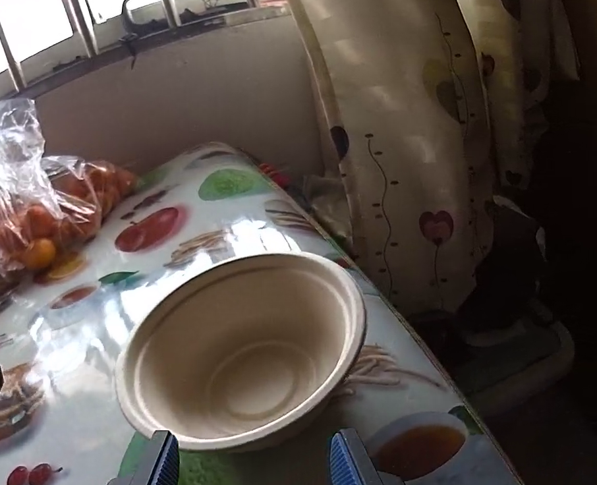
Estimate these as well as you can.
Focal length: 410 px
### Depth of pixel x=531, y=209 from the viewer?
approximately 0.776m

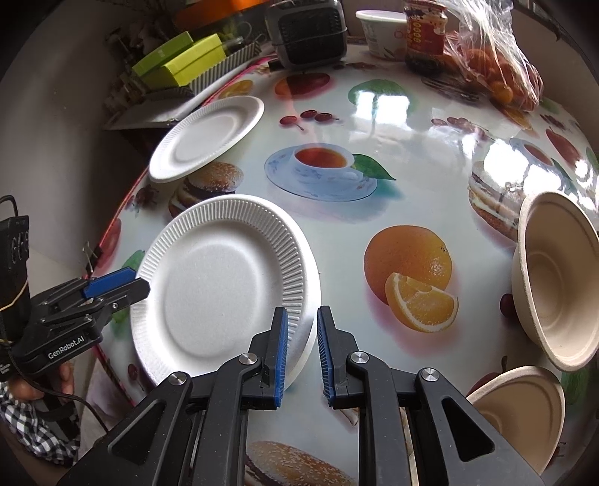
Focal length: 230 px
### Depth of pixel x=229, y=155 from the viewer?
approximately 0.235m

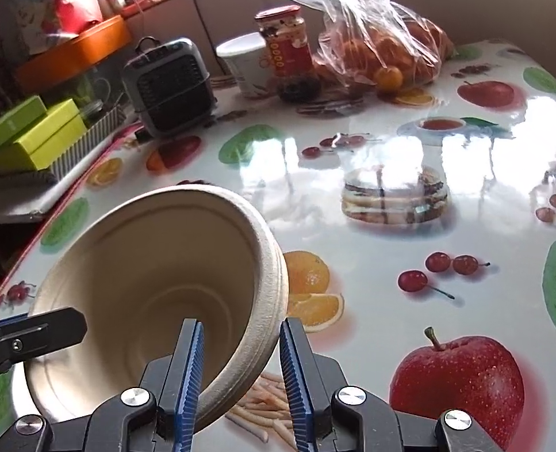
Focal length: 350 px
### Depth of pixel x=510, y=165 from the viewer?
approximately 0.281m

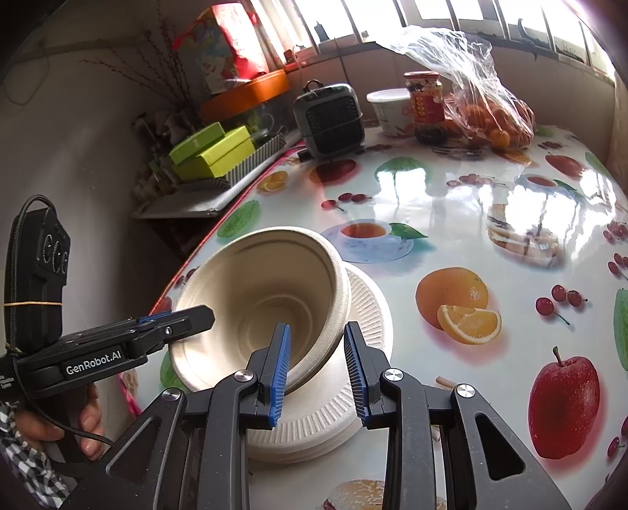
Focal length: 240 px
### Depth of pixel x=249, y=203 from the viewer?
approximately 0.406m

